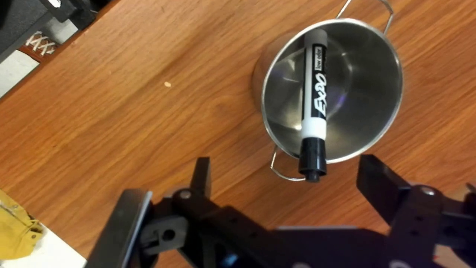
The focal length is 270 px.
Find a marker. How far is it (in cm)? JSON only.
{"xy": [314, 92], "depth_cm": 18.4}
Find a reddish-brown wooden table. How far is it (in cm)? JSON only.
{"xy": [148, 111], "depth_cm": 24.3}
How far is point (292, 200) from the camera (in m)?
0.280
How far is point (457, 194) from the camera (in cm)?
28.8
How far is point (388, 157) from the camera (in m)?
0.271
